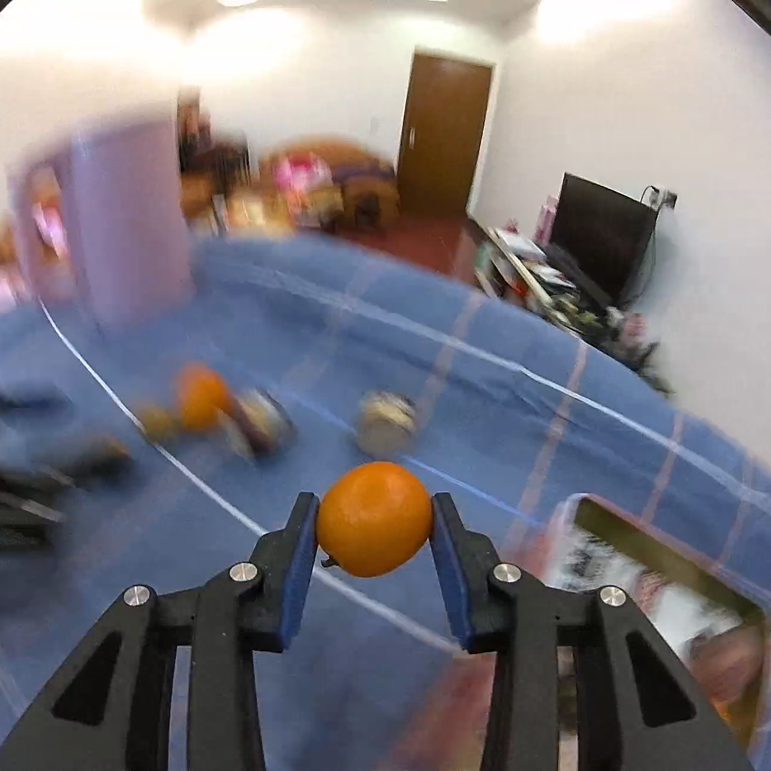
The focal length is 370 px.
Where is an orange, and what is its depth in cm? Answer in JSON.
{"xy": [375, 518], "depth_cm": 10.6}
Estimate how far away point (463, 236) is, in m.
3.448
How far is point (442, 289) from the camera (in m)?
0.280
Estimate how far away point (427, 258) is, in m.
2.774
